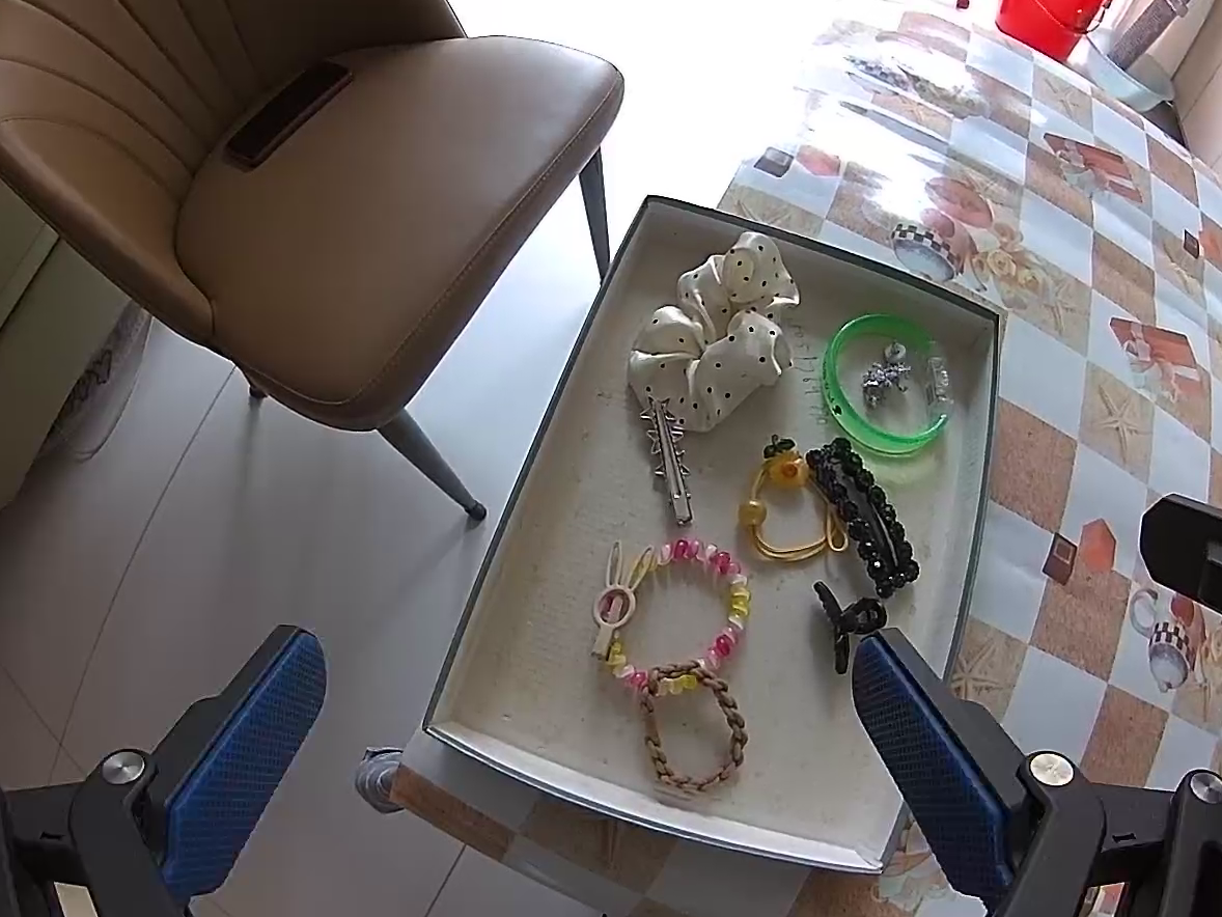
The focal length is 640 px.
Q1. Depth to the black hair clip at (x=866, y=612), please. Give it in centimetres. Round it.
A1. approximately 27 centimetres

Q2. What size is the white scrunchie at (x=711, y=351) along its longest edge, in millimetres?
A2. approximately 99 millimetres

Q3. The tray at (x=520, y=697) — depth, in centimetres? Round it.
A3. approximately 28 centimetres

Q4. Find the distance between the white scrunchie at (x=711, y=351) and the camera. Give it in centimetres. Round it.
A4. approximately 29 centimetres

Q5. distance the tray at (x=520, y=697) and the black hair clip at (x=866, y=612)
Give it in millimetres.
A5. approximately 166 millimetres

